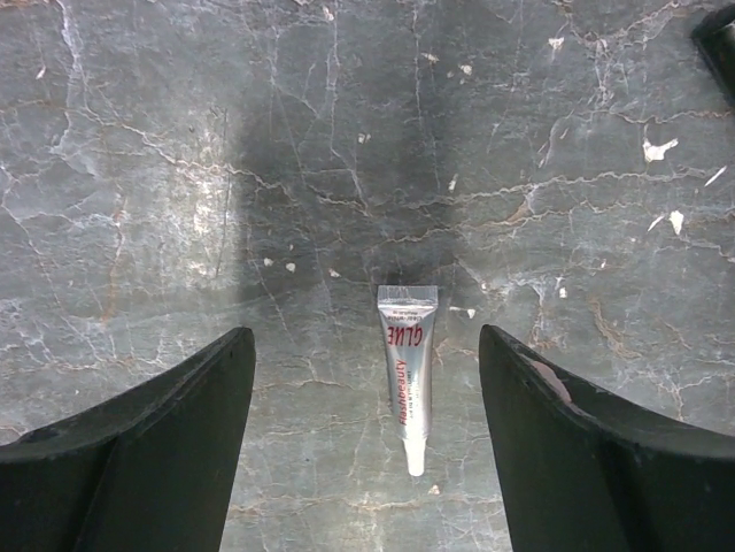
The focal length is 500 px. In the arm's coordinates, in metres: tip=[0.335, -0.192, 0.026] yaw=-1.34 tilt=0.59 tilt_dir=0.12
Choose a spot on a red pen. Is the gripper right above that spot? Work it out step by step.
Red pen: at (729, 37)
Where the gripper would land: (361, 320)
Offset right in the image ≈ 0.100 m
Offset up in the image ≈ 0.083 m
Image right, in the arm's axes = (cos(yaw), sin(yaw)) = (cos(-1.34), sin(-1.34)) = (0.229, -0.973)
Image up, in the arm's axes = (-sin(yaw), cos(yaw)) = (0.973, 0.229)
Move = offset right * image right + offset up * image up = 0.100 * (0.229, -0.973) + 0.083 * (0.973, 0.229) = (0.104, -0.078) m
New position = tip + move = (0.335, -0.192) + (0.104, -0.078) = (0.439, -0.270) m
Length of the move = sqrt(0.104^2 + (-0.078)^2) = 0.130 m
Lined up (within 0.02 m)? 0.130 >= 0.02, so no
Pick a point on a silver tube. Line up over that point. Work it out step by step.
Silver tube: at (404, 301)
Where the gripper would land: (361, 320)
Offset right in the image ≈ 0.014 m
Offset up in the image ≈ 0.007 m
Image right, in the arm's axes = (cos(yaw), sin(yaw)) = (cos(-1.34), sin(-1.34)) = (0.229, -0.973)
Image up, in the arm's axes = (-sin(yaw), cos(yaw)) = (0.973, 0.229)
Move = offset right * image right + offset up * image up = 0.014 * (0.229, -0.973) + 0.007 * (0.973, 0.229) = (0.010, -0.012) m
New position = tip + move = (0.335, -0.192) + (0.010, -0.012) = (0.345, -0.204) m
Length of the move = sqrt(0.010^2 + (-0.012)^2) = 0.016 m
Lined up to begin with (within 0.02 m)? 0.016 < 0.02, so yes
